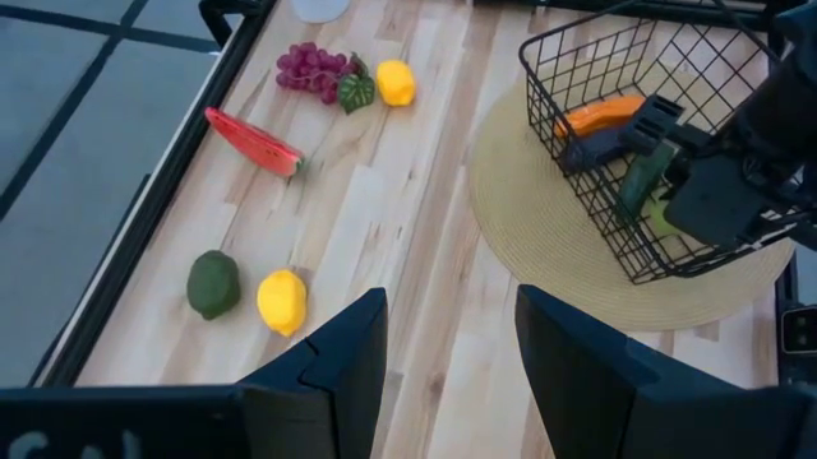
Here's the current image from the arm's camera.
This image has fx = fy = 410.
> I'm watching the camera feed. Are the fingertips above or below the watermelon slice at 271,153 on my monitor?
Below
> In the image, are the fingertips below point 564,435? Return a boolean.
False
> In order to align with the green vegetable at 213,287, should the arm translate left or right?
Left
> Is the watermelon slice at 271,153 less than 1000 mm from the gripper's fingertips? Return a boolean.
True
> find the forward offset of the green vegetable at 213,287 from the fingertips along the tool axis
305 mm
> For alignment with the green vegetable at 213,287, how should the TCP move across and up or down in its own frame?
Left by 228 mm and down by 153 mm
